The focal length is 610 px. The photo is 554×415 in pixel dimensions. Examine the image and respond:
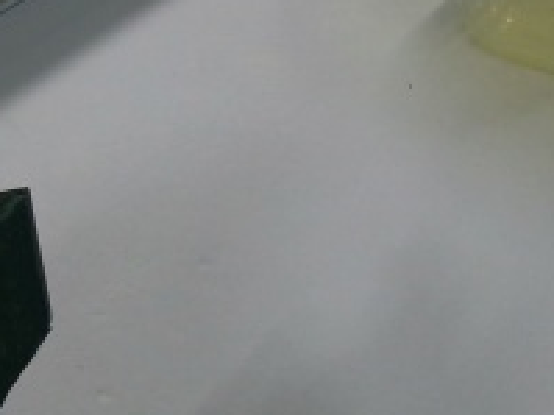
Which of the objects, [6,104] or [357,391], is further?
[6,104]

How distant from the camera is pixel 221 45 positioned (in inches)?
8.48

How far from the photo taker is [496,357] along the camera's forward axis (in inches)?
5.73

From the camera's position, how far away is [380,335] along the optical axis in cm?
15.0

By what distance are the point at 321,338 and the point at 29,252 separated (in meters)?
0.08

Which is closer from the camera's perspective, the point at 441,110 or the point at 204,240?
the point at 204,240

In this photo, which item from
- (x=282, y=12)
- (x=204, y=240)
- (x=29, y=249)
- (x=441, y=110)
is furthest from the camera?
(x=282, y=12)

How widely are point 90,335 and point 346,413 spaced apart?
0.220 feet

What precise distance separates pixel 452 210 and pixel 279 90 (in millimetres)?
69

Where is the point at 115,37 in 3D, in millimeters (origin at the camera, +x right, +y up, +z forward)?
(-58, 61, 220)

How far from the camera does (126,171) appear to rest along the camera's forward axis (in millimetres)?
184

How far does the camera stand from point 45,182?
0.18 metres

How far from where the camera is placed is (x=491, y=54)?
20.8 cm

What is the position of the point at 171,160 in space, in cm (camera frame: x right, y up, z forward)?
(-3.2, 1.4, 18.6)

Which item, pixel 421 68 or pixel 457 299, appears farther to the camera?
pixel 421 68

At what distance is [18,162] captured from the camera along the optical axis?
0.614ft

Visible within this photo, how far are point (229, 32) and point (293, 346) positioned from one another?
12.2 centimetres

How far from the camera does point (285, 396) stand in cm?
14.2

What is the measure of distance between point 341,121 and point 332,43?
3.7cm

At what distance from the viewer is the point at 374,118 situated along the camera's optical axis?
7.58 inches

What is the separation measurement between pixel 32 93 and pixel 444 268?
5.71 inches

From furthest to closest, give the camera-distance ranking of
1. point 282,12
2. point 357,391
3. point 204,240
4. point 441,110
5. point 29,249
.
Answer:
point 282,12
point 441,110
point 204,240
point 357,391
point 29,249

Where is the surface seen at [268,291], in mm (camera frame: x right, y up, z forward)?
(-2, -22, 158)
